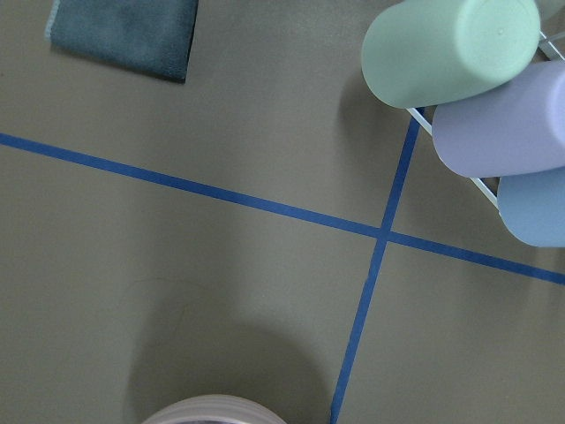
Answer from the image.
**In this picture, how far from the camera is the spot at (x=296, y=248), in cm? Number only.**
38.7

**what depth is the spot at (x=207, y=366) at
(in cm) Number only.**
39.6

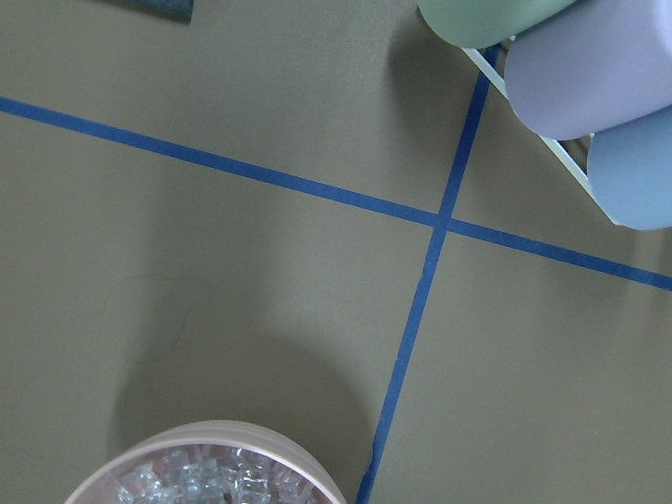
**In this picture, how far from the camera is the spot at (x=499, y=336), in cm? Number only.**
37.0

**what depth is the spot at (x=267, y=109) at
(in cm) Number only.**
35.1

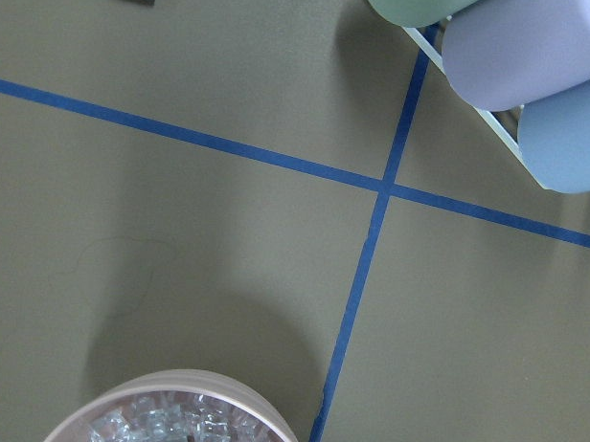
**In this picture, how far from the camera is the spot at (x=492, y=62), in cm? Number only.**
25.3

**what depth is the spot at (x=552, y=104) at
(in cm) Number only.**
26.8

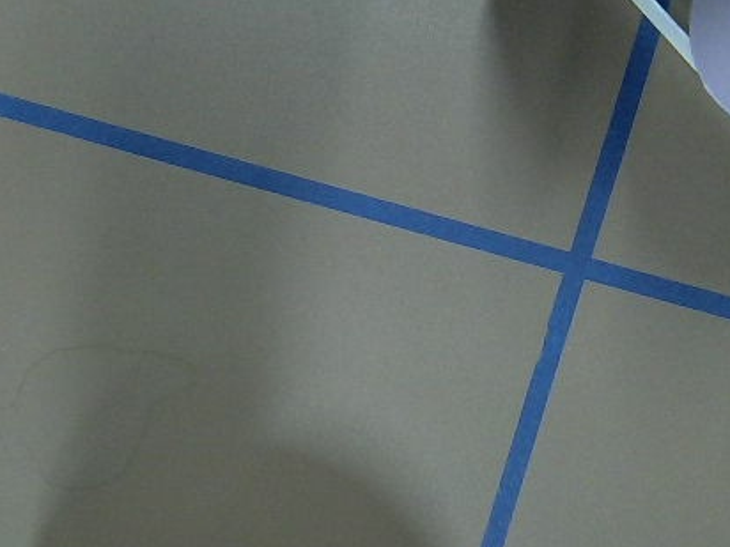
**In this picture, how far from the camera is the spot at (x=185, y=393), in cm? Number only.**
36.9

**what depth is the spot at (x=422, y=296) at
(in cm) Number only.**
36.8

